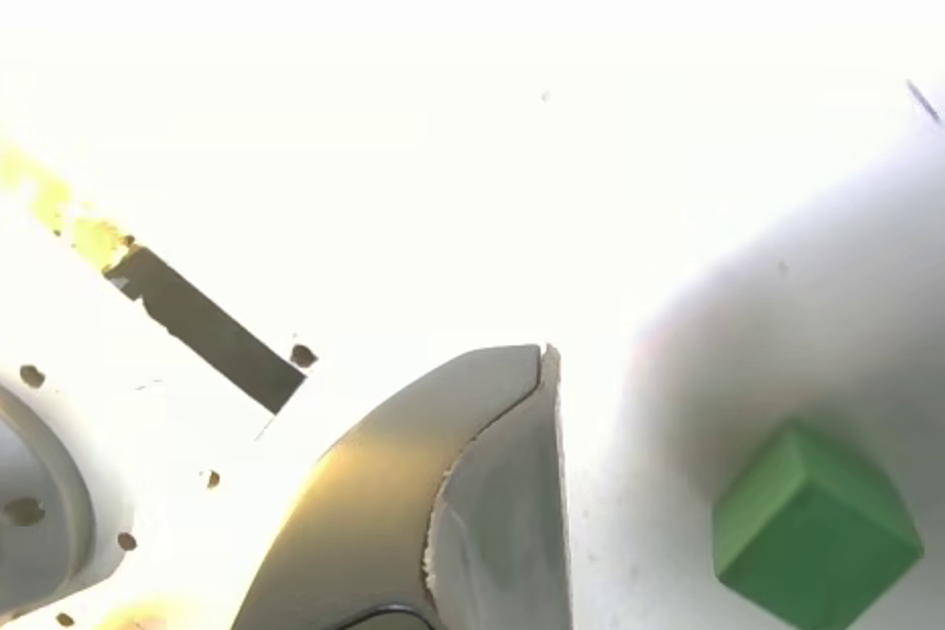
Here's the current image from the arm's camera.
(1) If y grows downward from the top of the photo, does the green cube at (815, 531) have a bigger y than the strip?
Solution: yes
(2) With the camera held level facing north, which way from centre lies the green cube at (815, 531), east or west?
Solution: east
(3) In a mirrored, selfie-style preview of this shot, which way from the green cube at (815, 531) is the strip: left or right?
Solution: right
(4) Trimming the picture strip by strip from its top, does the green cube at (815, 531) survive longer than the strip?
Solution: yes
